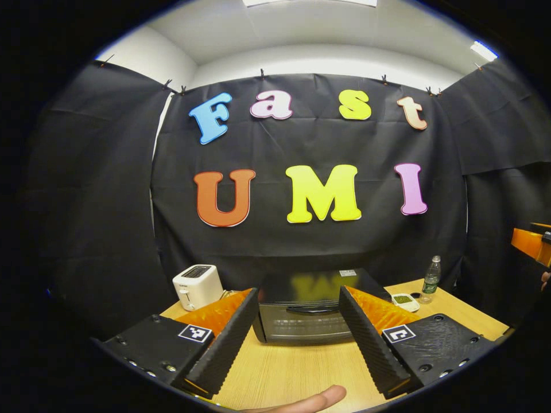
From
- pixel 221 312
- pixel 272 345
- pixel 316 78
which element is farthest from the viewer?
pixel 316 78

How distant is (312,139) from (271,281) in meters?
0.735

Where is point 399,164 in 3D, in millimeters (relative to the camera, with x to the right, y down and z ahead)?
(595, -243, 728)

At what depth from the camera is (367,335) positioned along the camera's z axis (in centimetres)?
6.2

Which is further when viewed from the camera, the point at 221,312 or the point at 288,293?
the point at 288,293

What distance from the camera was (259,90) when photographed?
87.1 centimetres

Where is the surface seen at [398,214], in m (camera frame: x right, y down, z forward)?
(0.563, 0.038, 0.708)

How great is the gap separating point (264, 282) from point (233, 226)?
414 millimetres

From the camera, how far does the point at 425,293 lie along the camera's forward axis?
0.392m

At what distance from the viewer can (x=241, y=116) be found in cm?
87.8

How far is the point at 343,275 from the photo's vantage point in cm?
46.1

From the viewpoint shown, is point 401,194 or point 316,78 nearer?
point 401,194

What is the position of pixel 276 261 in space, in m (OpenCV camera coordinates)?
(-0.001, 0.276, 0.775)

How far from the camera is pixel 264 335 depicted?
0.343 m

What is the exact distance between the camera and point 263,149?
0.859m

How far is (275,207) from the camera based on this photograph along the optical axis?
0.811m

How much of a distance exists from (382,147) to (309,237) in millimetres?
616

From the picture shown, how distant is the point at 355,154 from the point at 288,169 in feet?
1.111

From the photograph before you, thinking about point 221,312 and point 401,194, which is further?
point 401,194

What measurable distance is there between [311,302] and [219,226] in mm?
610

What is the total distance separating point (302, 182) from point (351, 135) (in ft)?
1.257

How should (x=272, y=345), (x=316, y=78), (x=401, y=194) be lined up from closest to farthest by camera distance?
1. (x=272, y=345)
2. (x=401, y=194)
3. (x=316, y=78)

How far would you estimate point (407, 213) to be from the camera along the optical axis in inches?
27.45
